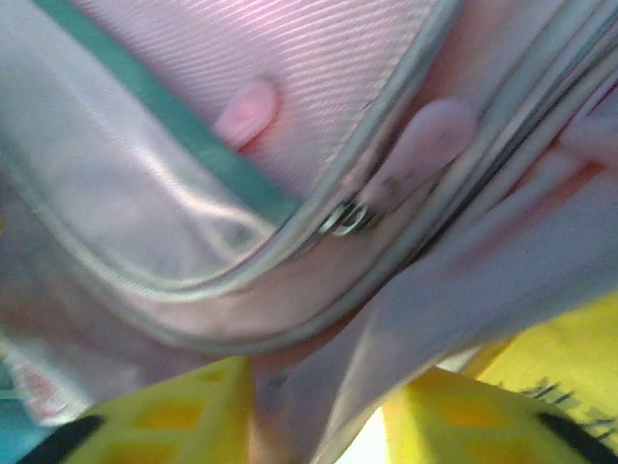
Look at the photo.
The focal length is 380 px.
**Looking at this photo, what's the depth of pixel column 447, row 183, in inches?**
Approximately 3.6 in.

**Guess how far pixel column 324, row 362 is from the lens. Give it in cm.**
Approximately 9.9 cm.

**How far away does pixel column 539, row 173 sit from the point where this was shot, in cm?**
Approximately 9.0 cm.

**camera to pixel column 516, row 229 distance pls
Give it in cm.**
Approximately 8.8 cm.

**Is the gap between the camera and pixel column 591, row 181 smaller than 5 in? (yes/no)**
Yes.

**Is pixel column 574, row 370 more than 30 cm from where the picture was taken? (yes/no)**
No.

